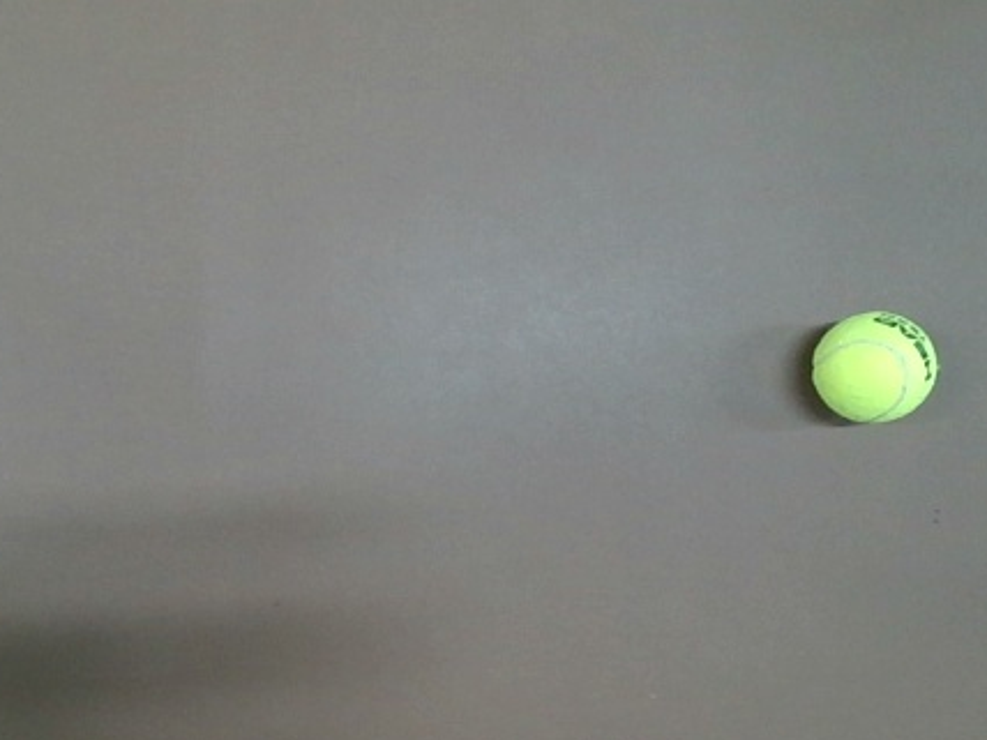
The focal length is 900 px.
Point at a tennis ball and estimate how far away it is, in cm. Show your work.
Position in the image: (875, 365)
Endpoints: (875, 312), (875, 423)
Size in the image = 423 − 312 = 111 px
True size ≈ 6.5 cm
Depth = focal length × true size / size in the image = 900 × 6.5 / 111 = 52.7 cm
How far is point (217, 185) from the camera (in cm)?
56.6
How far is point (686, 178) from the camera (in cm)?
56.2
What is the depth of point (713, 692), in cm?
58.3
